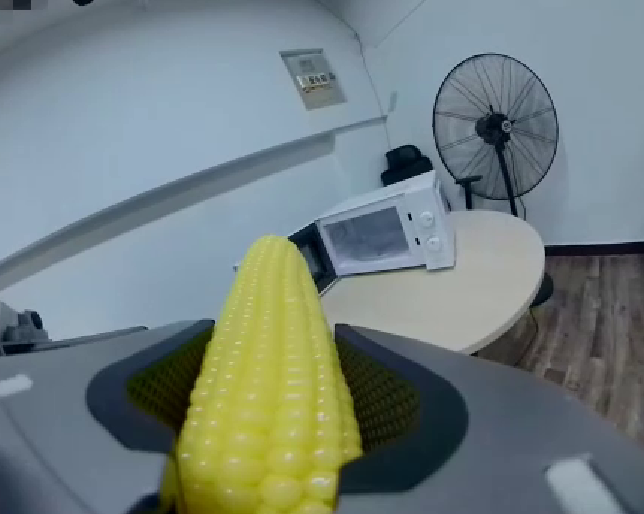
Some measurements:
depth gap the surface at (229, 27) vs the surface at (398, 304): 43.1 cm
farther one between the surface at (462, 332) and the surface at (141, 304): the surface at (141, 304)
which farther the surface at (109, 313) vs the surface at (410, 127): the surface at (410, 127)
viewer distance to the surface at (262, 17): 116.1 cm
